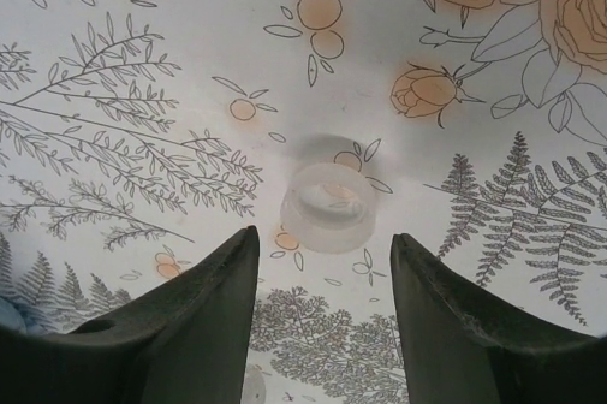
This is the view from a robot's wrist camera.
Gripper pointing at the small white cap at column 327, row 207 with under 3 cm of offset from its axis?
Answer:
Yes
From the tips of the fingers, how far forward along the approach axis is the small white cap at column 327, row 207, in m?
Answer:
0.02
